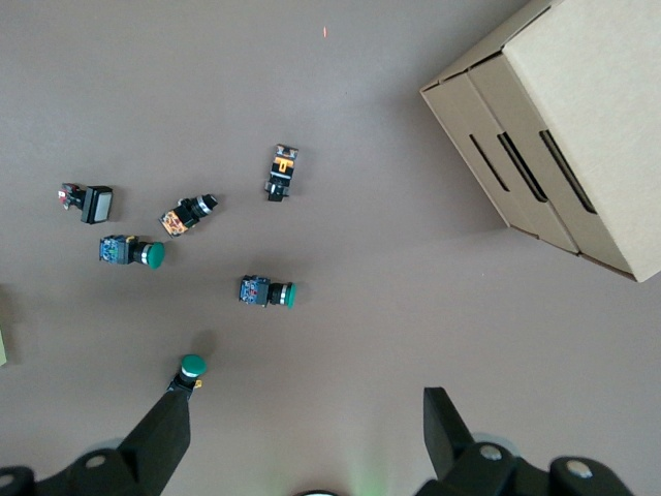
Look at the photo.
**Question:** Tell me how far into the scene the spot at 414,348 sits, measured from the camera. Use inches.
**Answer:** The camera sees the spot at 414,348 at a depth of 25.3 inches.

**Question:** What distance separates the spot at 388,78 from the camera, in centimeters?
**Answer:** Looking through the camera, the spot at 388,78 is about 53.8 centimeters away.

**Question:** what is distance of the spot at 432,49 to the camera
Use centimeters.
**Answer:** In camera coordinates, the spot at 432,49 has a depth of 53.1 centimeters.

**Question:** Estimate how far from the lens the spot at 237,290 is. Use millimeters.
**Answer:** Measured from the camera, the spot at 237,290 is 603 millimeters away.

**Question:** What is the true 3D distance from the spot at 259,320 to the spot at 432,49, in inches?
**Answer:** The real-world distance between the spot at 259,320 and the spot at 432,49 is approximately 18.1 inches.

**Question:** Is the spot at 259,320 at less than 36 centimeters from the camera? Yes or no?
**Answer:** No.

